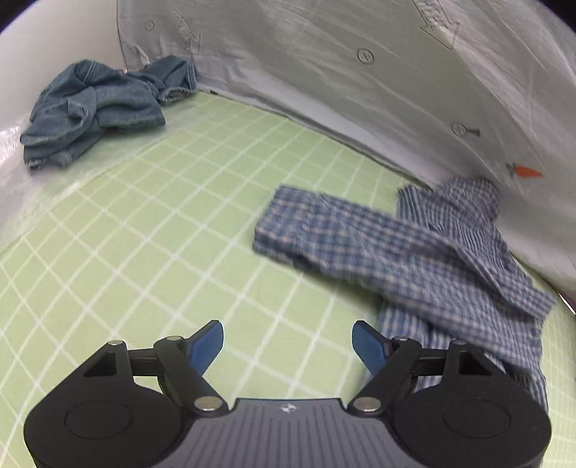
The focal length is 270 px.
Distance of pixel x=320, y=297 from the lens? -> 24 centimeters
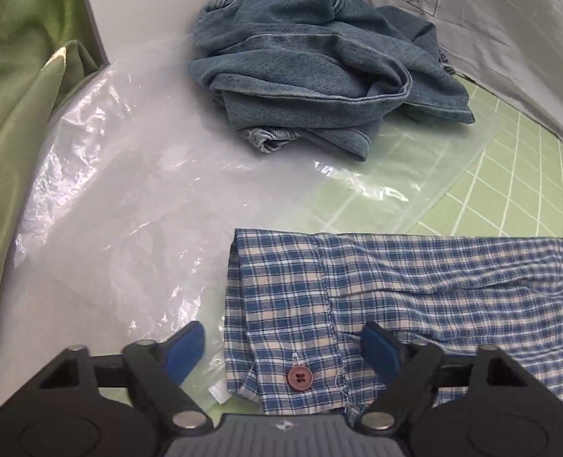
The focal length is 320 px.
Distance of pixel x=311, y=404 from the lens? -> 13 centimeters
